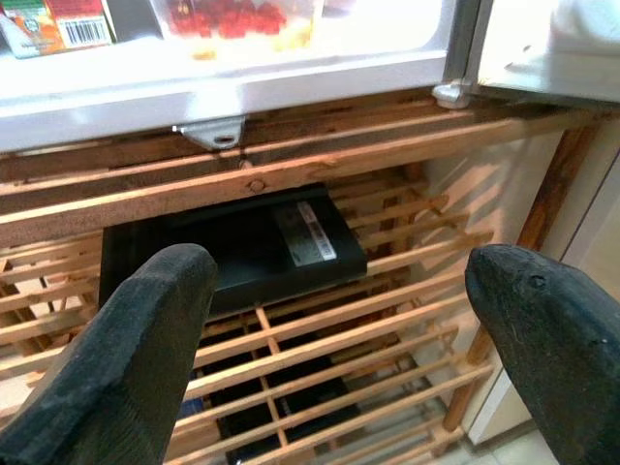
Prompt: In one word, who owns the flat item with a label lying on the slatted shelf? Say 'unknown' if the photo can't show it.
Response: Unknown

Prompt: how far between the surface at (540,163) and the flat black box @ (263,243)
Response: 29.5 centimetres

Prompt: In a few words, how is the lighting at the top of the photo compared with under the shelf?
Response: Brighter at the top

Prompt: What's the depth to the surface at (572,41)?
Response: 22.8 centimetres

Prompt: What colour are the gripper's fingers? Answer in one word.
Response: Black

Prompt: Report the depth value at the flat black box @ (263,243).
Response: 41.2 centimetres

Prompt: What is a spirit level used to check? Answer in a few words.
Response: Whether a surface is level

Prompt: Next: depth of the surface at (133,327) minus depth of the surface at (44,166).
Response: -18.5 centimetres

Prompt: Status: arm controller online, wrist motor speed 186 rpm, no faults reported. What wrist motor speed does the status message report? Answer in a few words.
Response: 186 rpm

